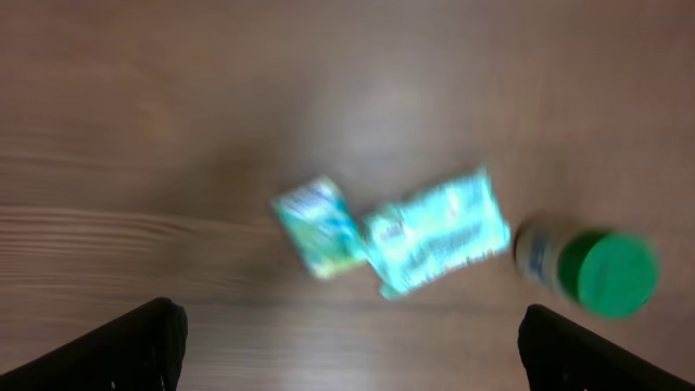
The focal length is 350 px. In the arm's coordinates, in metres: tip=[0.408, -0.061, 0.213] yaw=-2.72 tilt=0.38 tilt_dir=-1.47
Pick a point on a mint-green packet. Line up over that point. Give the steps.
Mint-green packet: pixel (310, 207)
Going straight down, the gripper lands at: (317, 216)
Gap right in the picture ≈ -0.007 m
Gap up in the picture ≈ 0.007 m
Picture right, in the arm's axes = (cos(yaw), sin(yaw)) = (cos(-2.72), sin(-2.72)) = (-0.912, -0.409)
Picture up, in the arm's axes = (-sin(yaw), cos(yaw)) = (0.409, -0.912)
Move = gap right * picture right + gap up * picture up = -0.007 * (-0.912, -0.409) + 0.007 * (0.409, -0.912) = (0.009, -0.004) m
New position = tip + move = (0.408, -0.061) + (0.009, -0.004) = (0.417, -0.065) m
Distance to move = sqrt(0.009^2 + (-0.004)^2) = 0.010 m
Lined up already (within 0.02 m)? 0.010 < 0.02, so yes
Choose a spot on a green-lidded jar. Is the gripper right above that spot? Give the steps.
Green-lidded jar: pixel (594, 264)
Going straight down, the gripper lands at: (317, 216)
Gap right in the picture ≈ 0.201 m
Gap up in the picture ≈ -0.029 m
Picture right, in the arm's axes = (cos(yaw), sin(yaw)) = (cos(-2.72), sin(-2.72)) = (-0.912, -0.409)
Picture up, in the arm's axes = (-sin(yaw), cos(yaw)) = (0.409, -0.912)
Move = gap right * picture right + gap up * picture up = 0.201 * (-0.912, -0.409) + (-0.029) * (0.409, -0.912) = (-0.195, -0.056) m
New position = tip + move = (0.408, -0.061) + (-0.195, -0.056) = (0.213, -0.117) m
Distance to move = sqrt((-0.195)^2 + (-0.056)^2) = 0.203 m
Lined up (within 0.02 m)? 0.203 >= 0.02, so no
